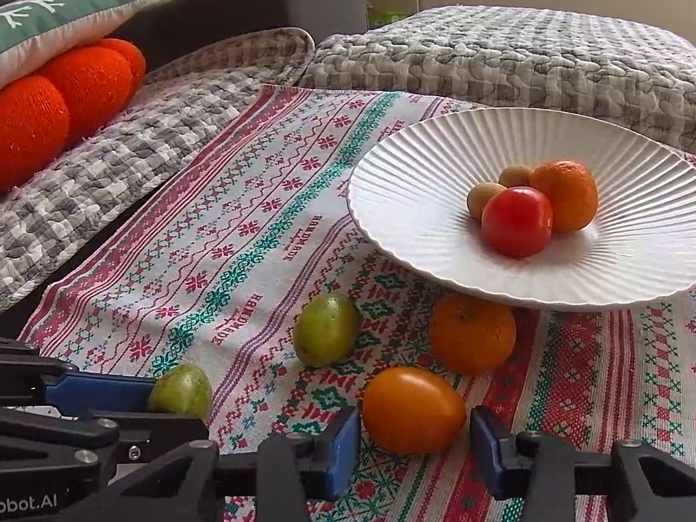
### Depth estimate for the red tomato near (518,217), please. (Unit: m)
0.210 m

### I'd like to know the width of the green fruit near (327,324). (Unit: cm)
2.8 cm

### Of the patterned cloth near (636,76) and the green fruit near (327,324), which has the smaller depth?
the green fruit

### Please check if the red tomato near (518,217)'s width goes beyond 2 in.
no

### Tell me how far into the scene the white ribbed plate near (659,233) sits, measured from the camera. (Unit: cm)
20.9 cm

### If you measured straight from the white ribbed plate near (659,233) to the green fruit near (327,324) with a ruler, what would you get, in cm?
17.8 cm

